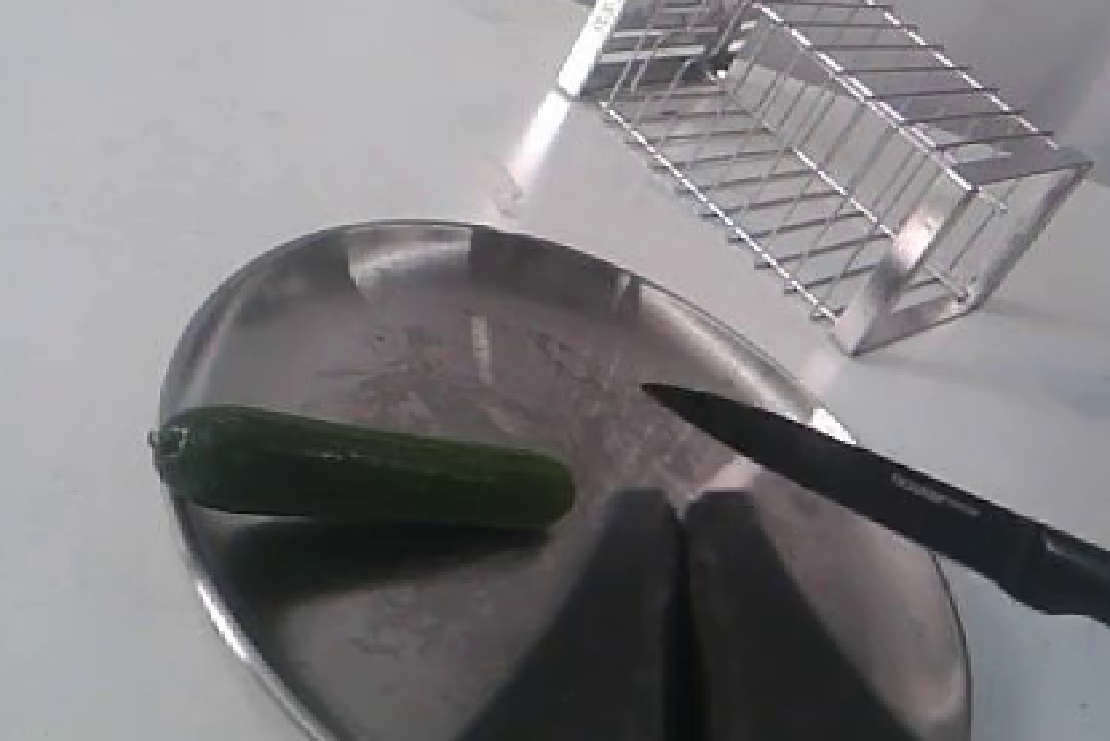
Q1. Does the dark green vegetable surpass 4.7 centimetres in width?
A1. No.

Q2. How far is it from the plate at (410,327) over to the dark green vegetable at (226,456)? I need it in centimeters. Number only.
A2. 11.9

